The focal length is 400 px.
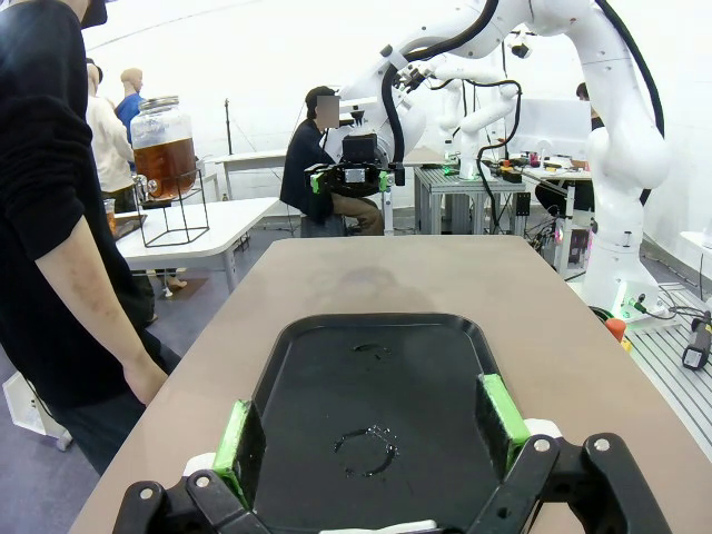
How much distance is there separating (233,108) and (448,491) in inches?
163.04

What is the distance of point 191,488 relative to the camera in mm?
98

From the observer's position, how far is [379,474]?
32.7cm

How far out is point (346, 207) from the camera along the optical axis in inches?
100.35

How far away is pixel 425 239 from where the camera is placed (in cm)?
90.8

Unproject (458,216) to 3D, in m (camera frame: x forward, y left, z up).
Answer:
(2.769, -0.669, 0.512)

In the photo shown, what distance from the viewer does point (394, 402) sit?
415 mm

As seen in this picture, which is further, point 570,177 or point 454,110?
point 454,110

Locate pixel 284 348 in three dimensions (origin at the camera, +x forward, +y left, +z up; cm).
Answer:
(50.1, 10.3, -7.7)

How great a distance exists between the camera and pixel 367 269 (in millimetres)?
752

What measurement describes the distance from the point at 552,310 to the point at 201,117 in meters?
4.097

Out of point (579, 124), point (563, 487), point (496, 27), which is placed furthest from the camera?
point (579, 124)

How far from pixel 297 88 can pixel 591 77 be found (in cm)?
353.3

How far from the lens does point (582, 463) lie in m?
0.097

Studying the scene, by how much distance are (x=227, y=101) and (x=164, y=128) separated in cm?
329.8

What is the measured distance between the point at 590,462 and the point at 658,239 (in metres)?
4.043

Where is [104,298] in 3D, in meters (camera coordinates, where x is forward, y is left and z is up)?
(0.408, 0.310, -0.012)

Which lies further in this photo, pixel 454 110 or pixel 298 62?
pixel 298 62

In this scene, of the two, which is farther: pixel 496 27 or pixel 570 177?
pixel 570 177

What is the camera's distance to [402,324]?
554mm

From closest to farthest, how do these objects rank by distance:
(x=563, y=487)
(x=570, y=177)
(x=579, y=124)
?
(x=563, y=487) < (x=579, y=124) < (x=570, y=177)

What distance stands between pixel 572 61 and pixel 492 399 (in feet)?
14.148

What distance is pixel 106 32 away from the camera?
3.159 meters
